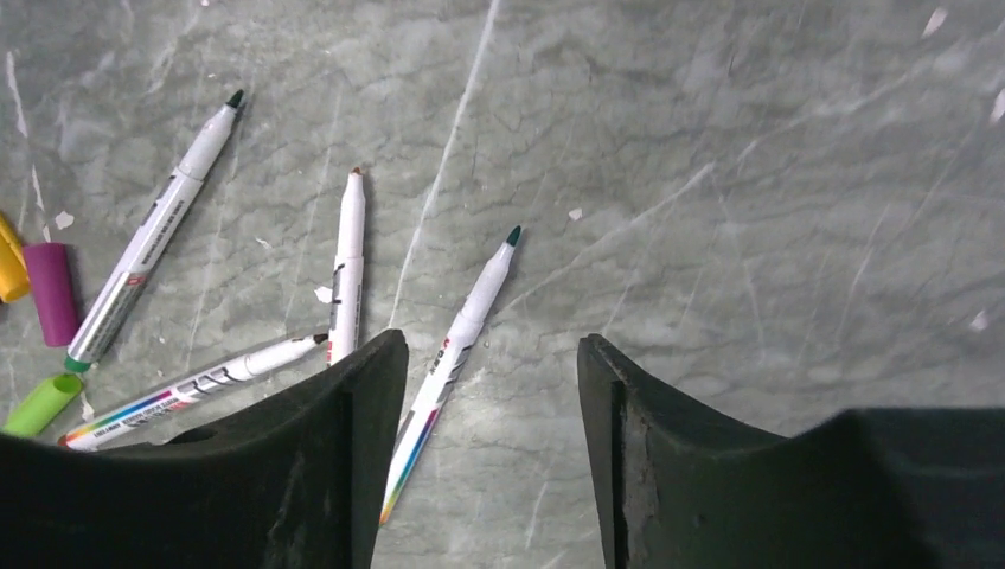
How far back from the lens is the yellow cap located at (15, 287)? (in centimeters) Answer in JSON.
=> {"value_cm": 20.2}
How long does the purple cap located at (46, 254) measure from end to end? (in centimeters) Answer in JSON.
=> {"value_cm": 4.1}
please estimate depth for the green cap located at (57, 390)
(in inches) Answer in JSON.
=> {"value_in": 8.3}
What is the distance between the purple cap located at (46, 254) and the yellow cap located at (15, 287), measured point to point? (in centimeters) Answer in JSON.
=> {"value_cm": 2.0}
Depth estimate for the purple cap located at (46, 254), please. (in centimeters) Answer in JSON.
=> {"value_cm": 19.9}
